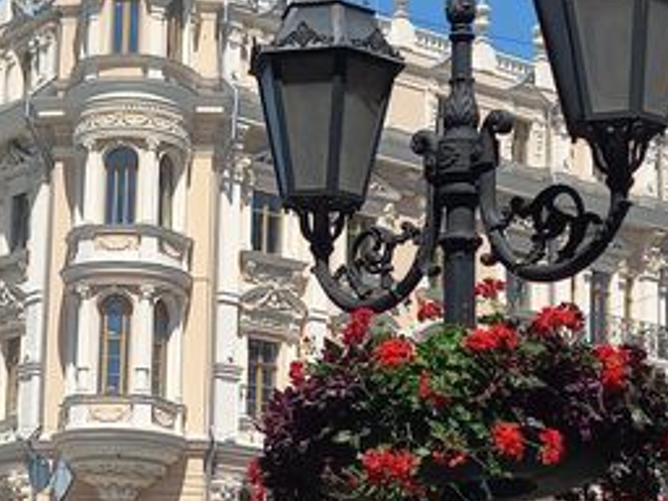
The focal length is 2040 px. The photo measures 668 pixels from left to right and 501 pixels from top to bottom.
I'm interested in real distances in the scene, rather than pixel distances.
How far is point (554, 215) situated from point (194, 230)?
3595 cm

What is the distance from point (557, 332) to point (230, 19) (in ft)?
123

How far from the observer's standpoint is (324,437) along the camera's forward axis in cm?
797

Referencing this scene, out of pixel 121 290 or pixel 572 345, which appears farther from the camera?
pixel 121 290

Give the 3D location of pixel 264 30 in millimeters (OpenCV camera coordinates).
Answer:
(-1541, -4894, 45536)

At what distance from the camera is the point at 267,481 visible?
27.0 feet

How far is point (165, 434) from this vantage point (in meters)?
41.8

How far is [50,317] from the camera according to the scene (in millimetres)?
43322

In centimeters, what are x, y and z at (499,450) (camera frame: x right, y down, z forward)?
(60, 72, 741)

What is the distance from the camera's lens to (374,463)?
740 cm

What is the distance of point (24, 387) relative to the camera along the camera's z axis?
43267 mm

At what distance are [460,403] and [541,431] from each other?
1.02 ft

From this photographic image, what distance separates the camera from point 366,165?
8.11 meters

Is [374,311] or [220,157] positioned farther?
[220,157]

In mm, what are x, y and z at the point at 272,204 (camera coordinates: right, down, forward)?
(-1369, -1018, 45595)

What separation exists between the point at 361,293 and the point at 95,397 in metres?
34.0

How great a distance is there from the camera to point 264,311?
145ft

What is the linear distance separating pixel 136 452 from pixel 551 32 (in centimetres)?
3466

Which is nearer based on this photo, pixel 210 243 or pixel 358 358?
pixel 358 358

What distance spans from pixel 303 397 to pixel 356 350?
281 millimetres

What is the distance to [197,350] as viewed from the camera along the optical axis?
1704 inches
